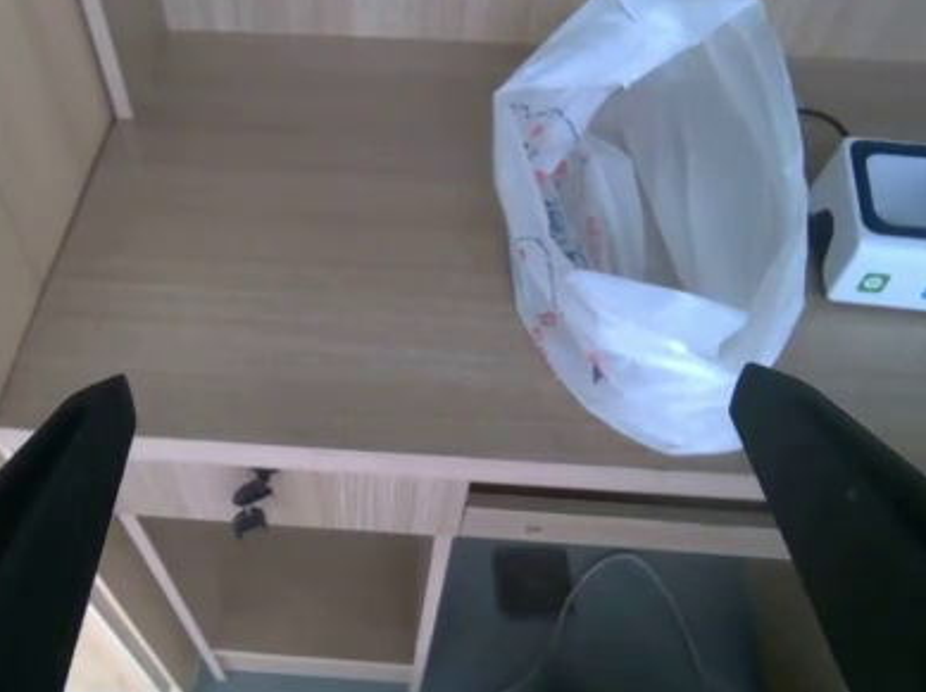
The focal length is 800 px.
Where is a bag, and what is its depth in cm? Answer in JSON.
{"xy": [651, 181], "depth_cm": 61.5}
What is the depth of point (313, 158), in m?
0.680
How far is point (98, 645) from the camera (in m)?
0.865
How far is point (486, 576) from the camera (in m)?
1.231
